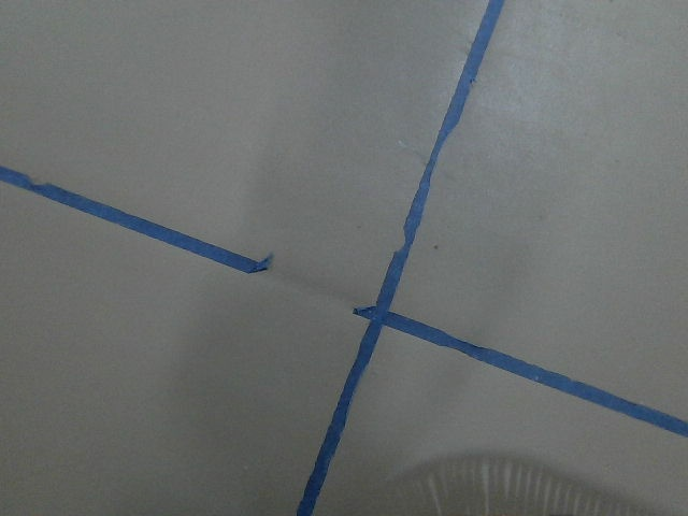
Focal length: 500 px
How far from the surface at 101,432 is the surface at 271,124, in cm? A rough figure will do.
Around 24 cm, point to point.
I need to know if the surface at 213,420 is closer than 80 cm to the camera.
Yes
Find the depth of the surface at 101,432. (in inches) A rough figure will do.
Somewhere near 13 in.
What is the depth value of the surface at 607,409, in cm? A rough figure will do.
Its depth is about 33 cm.
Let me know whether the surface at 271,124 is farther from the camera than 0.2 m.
Yes
